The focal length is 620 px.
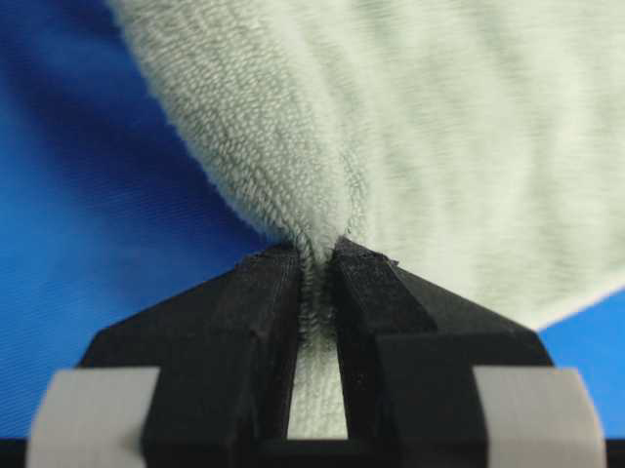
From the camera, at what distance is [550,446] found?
0.257 ft

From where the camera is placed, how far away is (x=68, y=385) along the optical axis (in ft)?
0.291

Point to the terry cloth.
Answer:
[440, 117]

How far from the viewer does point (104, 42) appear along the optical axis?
0.192 m

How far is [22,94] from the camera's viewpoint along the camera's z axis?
7.35 inches
